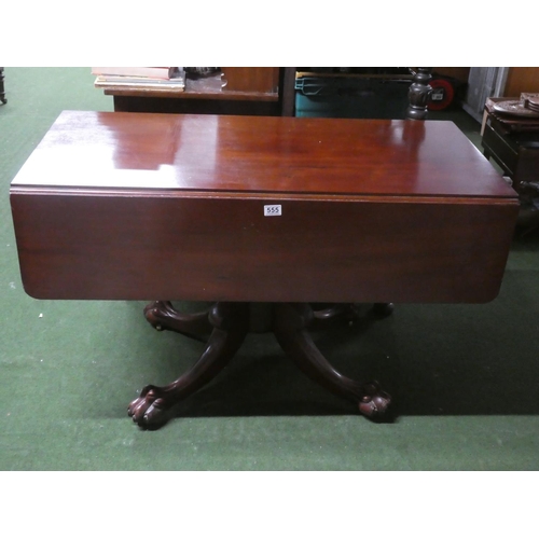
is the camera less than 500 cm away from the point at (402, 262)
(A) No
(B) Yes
(B) Yes
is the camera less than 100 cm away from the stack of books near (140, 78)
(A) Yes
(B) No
(B) No
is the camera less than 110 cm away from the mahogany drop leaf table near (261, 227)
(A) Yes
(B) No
(B) No
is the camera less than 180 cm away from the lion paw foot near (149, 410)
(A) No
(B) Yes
(A) No
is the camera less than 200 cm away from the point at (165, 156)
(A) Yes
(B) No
(B) No
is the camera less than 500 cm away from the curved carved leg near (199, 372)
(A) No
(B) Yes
(B) Yes
